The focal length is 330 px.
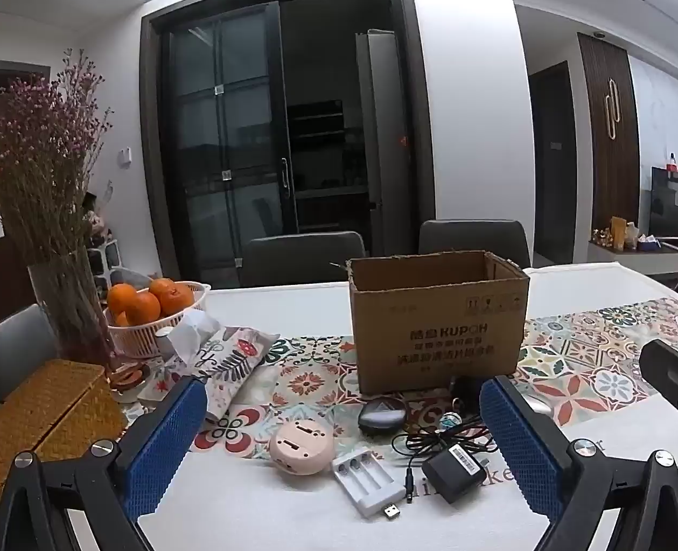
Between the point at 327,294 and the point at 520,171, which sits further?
the point at 520,171

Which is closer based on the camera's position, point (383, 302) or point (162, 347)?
point (383, 302)

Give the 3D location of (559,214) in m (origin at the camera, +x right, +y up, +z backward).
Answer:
(2.293, 0.652, -2.865)

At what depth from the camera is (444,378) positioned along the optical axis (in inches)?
16.17

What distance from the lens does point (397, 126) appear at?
1.68m

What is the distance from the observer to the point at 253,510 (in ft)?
0.85

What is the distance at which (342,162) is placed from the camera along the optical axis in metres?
3.22

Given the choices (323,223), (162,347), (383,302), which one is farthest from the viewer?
(323,223)

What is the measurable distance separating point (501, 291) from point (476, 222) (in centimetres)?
71.3

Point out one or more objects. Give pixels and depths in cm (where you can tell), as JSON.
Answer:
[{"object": "black power adapter", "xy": [455, 465], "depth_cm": 26.0}, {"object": "white battery charger", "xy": [366, 479], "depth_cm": 28.7}, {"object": "open cardboard box", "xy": [439, 328], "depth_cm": 38.7}, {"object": "woven box", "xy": [40, 422]}, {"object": "dark oval mouse", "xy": [382, 414], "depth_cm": 35.4}, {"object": "floral tissue pouch", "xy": [226, 357], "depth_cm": 44.6}]

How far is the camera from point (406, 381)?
41.3 cm

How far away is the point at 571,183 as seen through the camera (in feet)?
8.36

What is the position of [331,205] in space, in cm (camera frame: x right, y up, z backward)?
(-7.3, 72.3, -337.1)

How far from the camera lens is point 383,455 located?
12.63 inches

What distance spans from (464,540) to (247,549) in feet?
0.64

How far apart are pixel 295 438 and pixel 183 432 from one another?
26.0 cm

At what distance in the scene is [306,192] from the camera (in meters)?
3.33

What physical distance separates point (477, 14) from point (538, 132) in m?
2.32
